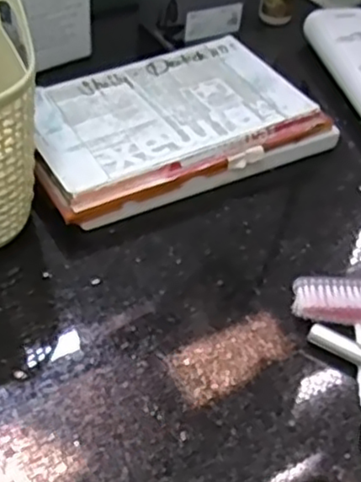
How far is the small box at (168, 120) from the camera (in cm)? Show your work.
Edges: (38, 180), (302, 92)
True size ~ 14.9 cm
Size in the image = sqrt((302 - 38)**2 + (180 - 92)**2) = 278 px
Focal length ~ 670 px
Depth = focal length * true size / size in the image = 670 * 14.9 / 278 = 35.9 cm
